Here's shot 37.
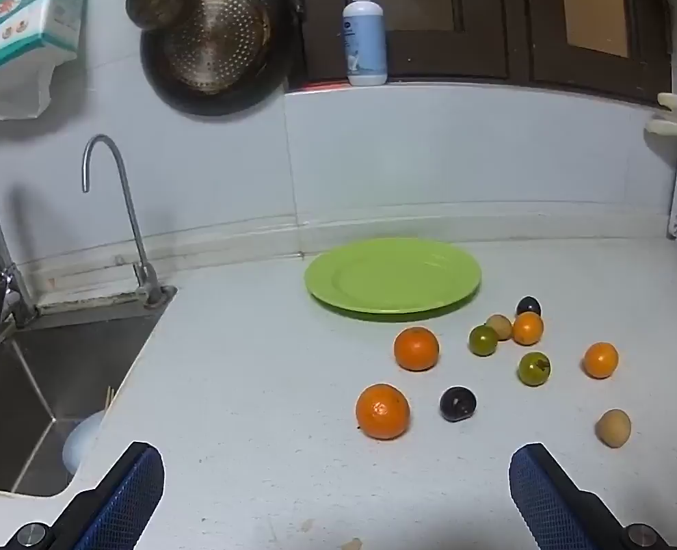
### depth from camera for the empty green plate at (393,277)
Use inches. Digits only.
20.9

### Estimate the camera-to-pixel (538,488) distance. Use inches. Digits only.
3.3

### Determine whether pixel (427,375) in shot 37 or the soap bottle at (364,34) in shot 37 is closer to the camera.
pixel (427,375) in shot 37

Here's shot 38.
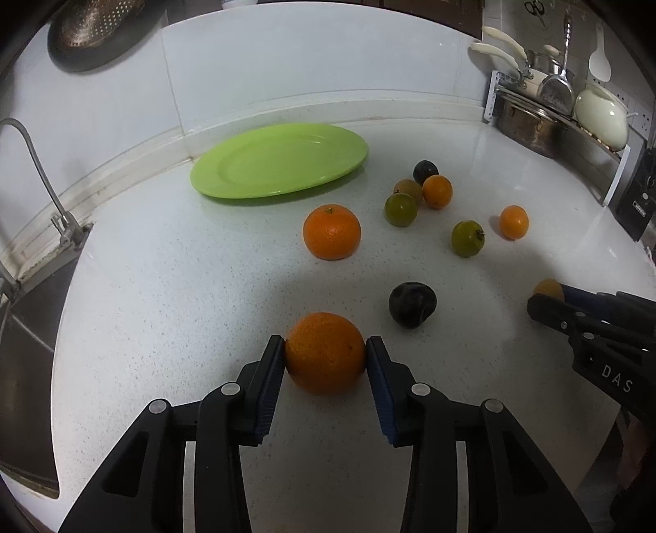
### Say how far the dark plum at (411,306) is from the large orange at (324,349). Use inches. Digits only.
2.3

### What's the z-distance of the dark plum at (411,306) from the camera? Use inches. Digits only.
5.1

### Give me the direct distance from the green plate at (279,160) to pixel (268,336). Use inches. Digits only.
9.0

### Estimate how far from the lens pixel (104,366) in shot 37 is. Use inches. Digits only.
22.6

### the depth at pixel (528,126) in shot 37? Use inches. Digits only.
23.0

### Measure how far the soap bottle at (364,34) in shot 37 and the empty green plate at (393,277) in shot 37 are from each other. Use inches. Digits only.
13.7

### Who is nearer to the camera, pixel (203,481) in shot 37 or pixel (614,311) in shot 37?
pixel (203,481) in shot 37

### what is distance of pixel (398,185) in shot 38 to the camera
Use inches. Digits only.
8.3

